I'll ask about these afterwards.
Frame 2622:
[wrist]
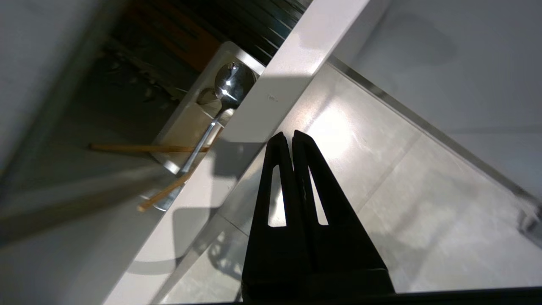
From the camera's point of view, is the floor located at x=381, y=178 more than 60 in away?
no
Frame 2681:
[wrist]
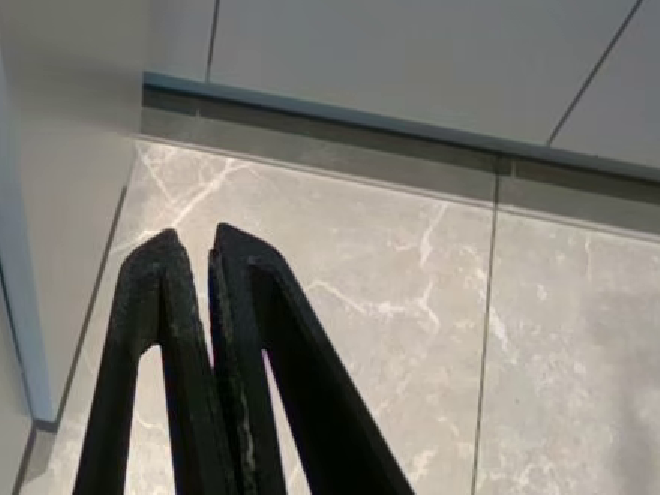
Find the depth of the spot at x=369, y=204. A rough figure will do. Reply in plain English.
The depth of the spot at x=369, y=204 is 40 in.
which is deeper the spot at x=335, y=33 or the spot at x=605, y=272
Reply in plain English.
In terms of distance to the camera, between the spot at x=335, y=33 and the spot at x=605, y=272 the larger belongs to the spot at x=605, y=272.
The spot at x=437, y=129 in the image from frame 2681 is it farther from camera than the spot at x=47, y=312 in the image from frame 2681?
yes
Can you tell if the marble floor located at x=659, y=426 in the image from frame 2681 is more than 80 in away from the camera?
no
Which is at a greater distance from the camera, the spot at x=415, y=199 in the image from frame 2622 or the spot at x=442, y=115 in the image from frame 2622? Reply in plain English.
Depth comparison of the spot at x=415, y=199 in the image from frame 2622 and the spot at x=442, y=115 in the image from frame 2622: the farther is the spot at x=415, y=199 in the image from frame 2622.
